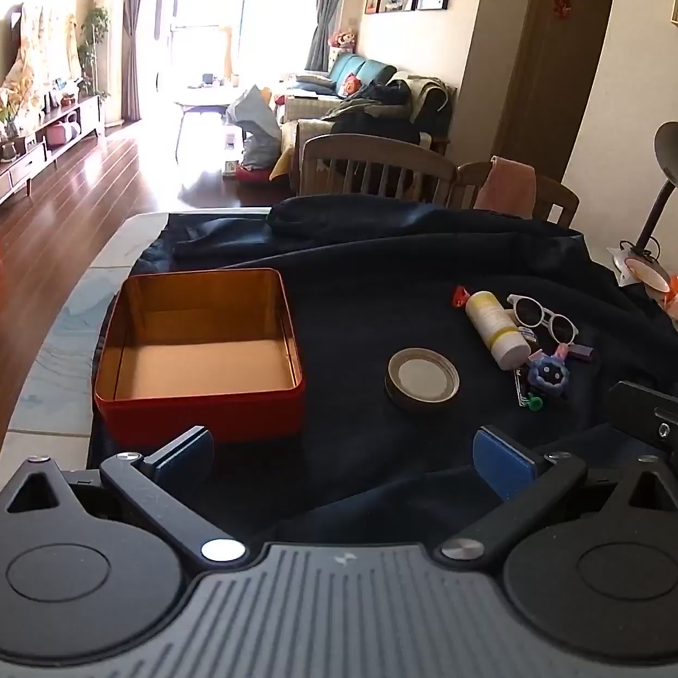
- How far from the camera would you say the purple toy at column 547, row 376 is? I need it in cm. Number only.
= 41.5
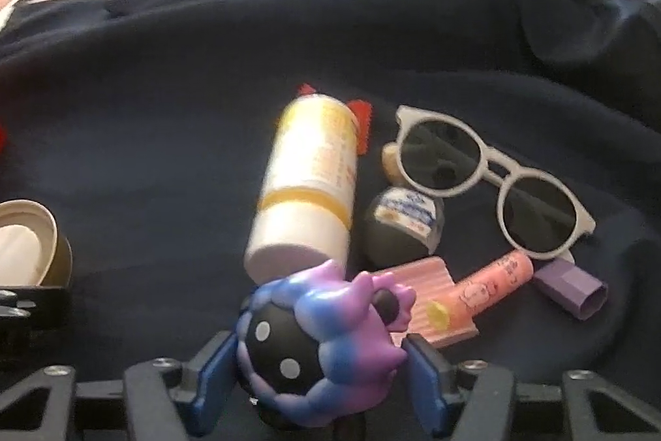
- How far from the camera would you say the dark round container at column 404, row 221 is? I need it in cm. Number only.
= 23.8
